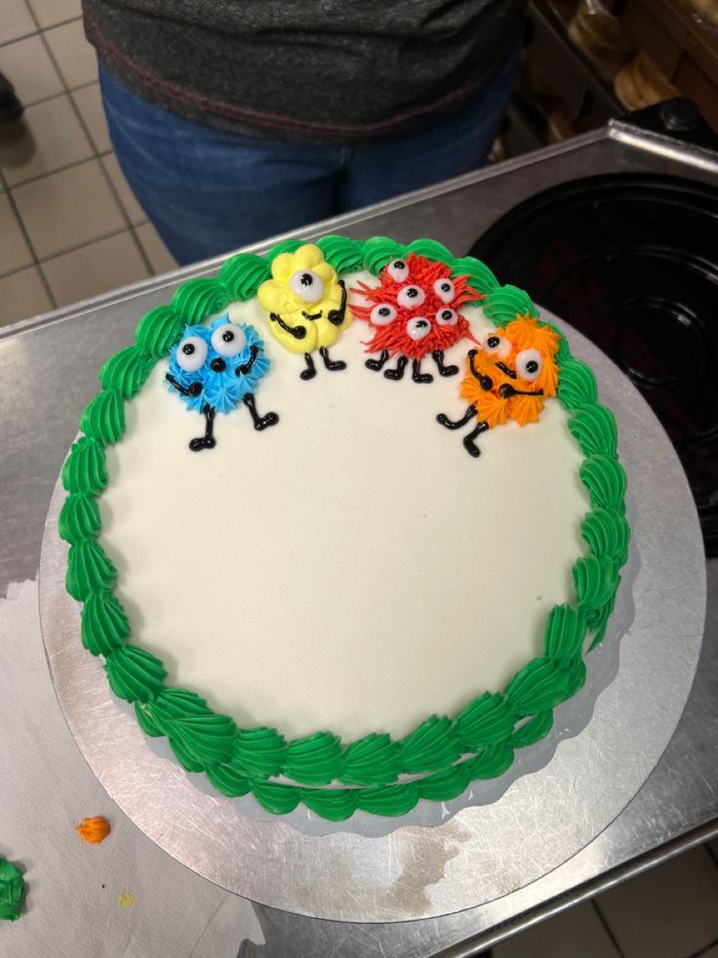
How far off is the silver cake board located at (x=474, y=819) from the blue frosting monster located at (x=219, y=373) (cm)? Tell me briefly.
Answer:
Straight line: 20.1cm.
From the camera, how far is the silver cake board (cm)? Tell me briefly.
Answer:
Roughly 43.4cm from the viewpoint.
How much distance lies between the decorated round cake located at (x=344, y=525) and the orange frosting monster located at (x=508, y=377), point to point (cm)? Tell me briefly.
Answer:
Approximately 8.8cm.
From this vantage point, how far off is the decorated round cake (cm)? Tell me briefly.
Answer:
Its depth is about 42.6cm.
How far back from the lens is the blue frosting monster located at (x=219, y=373) (cm)? Tell me briefly.
Answer:
Approximately 43.8cm.
How far from the camera would you say the orange frosting monster located at (x=508, y=377) is (cm)? Tell me briefly.
Answer:
That's 44.0cm.
70cm — is pixel (x=24, y=802) closer than that to the camera? (yes/no)
Answer:
yes
